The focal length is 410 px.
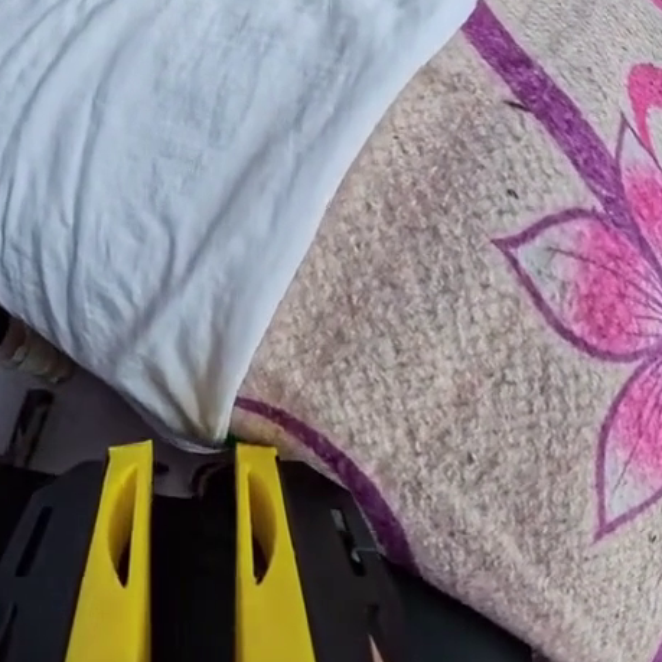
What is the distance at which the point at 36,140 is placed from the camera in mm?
134

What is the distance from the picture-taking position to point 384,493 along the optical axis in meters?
0.128

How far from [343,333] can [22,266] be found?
14.4cm

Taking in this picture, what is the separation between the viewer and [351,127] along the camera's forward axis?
123 millimetres

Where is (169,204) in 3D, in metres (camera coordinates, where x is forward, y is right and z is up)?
(0.131, -0.051, 0.045)

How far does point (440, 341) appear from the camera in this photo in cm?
12.1

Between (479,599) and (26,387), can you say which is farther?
(26,387)

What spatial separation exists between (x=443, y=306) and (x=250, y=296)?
0.059 meters

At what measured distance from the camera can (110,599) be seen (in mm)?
53

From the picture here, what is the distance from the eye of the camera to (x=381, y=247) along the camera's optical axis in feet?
0.413

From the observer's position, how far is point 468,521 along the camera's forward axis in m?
0.118

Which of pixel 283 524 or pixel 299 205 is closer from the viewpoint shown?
pixel 283 524

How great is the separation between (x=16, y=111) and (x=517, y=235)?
0.192 metres

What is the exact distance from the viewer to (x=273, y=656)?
0.170 feet

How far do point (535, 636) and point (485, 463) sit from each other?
2.63 inches

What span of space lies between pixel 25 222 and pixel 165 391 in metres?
0.098

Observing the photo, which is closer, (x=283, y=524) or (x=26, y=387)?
(x=283, y=524)

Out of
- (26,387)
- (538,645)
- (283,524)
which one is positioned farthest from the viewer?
(26,387)

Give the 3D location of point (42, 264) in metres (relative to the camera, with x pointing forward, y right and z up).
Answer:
(0.145, -0.117, 0.036)

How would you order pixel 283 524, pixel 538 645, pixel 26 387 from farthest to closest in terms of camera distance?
pixel 26 387, pixel 538 645, pixel 283 524

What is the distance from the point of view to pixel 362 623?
2.47 inches

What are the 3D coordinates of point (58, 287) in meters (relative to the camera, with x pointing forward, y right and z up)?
(0.146, -0.110, 0.024)

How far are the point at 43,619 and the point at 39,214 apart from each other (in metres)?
0.156
